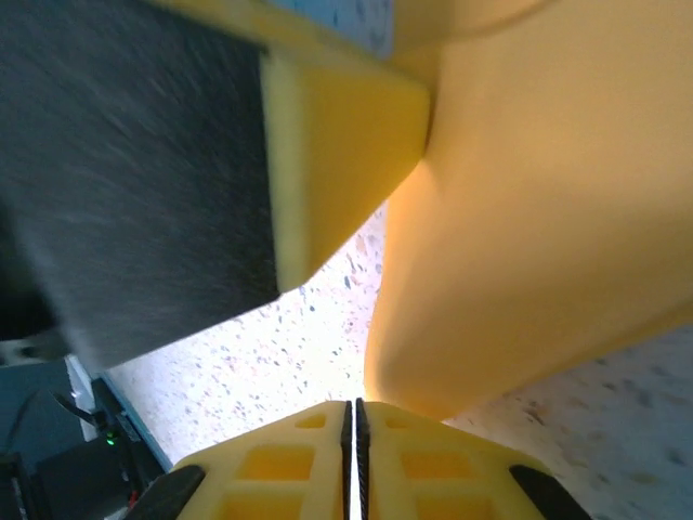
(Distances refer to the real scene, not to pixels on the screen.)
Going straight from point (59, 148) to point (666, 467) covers 92 millimeters.
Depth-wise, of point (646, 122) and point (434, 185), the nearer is point (646, 122).
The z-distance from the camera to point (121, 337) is 62 millimeters.
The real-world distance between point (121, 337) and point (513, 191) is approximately 66 millimeters.
